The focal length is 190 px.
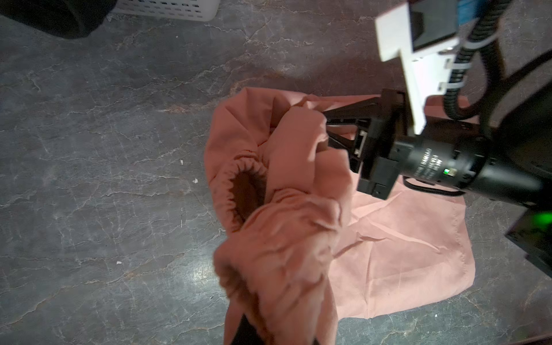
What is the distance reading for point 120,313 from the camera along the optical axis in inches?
9.98

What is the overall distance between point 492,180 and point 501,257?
369 mm

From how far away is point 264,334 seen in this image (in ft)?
0.20

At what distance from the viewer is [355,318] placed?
317 millimetres

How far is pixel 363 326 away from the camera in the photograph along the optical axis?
0.32m

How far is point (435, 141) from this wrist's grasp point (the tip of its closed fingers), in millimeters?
172

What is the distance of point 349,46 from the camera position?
0.29m

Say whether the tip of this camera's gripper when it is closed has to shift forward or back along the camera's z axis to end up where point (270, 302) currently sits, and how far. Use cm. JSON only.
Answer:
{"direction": "back", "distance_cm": 2.4}

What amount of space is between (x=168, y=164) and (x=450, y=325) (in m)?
0.55

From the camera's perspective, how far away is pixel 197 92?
25.7 cm

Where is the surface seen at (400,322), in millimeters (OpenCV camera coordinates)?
(219, 245, 335)

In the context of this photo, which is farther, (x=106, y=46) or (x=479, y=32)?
(x=106, y=46)

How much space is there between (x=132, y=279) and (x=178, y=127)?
0.640 ft

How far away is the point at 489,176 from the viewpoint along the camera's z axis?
154 millimetres

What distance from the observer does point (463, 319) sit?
361 millimetres

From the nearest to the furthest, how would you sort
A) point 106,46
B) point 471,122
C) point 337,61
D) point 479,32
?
1. point 479,32
2. point 471,122
3. point 106,46
4. point 337,61

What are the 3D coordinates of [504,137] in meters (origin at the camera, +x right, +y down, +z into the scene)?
(0.171, -0.023, 0.144)

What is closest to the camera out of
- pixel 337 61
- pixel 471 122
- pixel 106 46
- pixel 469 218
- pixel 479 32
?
pixel 479 32

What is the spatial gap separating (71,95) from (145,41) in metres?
0.11

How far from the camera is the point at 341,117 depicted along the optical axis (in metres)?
0.20

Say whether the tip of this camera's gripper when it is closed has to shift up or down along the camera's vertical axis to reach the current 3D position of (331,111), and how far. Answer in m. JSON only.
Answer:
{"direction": "up", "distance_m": 0.111}

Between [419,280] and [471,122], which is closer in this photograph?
[471,122]

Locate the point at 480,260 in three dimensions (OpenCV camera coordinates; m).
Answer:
(0.386, 0.156, 0.362)

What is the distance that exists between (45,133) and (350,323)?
48.8cm

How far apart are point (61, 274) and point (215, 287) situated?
0.19m

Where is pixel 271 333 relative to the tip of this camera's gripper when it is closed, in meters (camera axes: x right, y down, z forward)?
(0.000, -0.003, -0.032)

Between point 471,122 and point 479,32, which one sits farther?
point 471,122
